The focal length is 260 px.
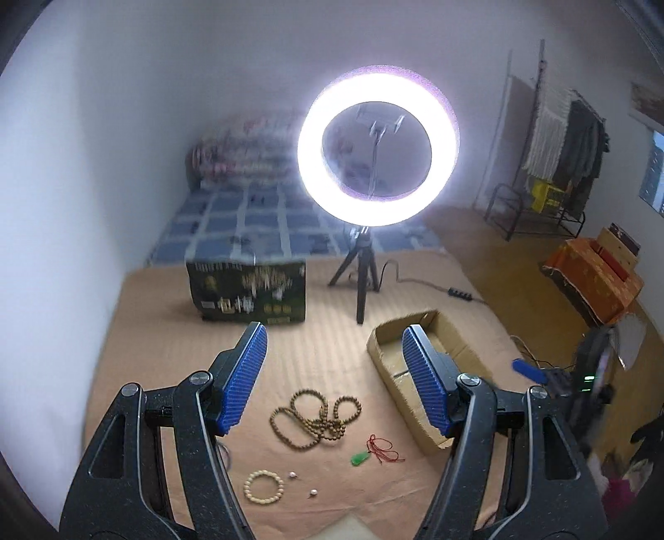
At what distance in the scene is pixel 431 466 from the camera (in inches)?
11.67

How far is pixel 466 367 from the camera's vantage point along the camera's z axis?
1.408 feet

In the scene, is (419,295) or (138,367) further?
(419,295)

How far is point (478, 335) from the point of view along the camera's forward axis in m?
0.531

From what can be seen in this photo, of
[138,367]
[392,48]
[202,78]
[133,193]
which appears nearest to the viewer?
[138,367]

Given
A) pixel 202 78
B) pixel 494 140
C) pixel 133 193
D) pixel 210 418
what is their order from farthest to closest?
1. pixel 494 140
2. pixel 202 78
3. pixel 133 193
4. pixel 210 418

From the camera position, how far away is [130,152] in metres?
0.502

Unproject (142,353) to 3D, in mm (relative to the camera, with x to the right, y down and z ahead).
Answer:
(-394, 189, 395)

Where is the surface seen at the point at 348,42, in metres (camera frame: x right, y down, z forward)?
(0.093, -1.311, 1.106)

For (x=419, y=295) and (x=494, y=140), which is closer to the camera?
(x=419, y=295)

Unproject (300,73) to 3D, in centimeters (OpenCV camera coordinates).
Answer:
(-18.9, -109.2, 117.7)

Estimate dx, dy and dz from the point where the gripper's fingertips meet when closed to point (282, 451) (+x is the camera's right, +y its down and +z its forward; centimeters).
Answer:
(-7.8, 25.9, 18.2)

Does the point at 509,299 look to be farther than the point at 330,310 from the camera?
Yes

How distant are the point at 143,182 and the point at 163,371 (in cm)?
58.2

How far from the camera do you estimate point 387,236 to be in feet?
2.842

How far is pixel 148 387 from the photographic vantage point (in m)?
0.343

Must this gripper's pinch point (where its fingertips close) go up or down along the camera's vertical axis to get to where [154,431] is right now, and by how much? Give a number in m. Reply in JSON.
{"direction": "down", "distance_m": 0.020}

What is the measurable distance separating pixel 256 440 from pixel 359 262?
38.6cm

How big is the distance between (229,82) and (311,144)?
126.3cm

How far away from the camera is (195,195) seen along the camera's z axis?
1043 mm

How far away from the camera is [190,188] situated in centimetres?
105.2

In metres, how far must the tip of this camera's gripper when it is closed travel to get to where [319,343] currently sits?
0.385

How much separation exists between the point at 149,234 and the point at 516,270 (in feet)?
6.427

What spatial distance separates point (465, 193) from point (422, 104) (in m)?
2.009

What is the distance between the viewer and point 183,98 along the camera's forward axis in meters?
0.801

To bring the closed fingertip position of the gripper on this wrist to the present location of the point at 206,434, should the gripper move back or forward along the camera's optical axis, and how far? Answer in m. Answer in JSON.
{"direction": "back", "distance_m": 0.081}

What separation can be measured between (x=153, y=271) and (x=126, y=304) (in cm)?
13.0
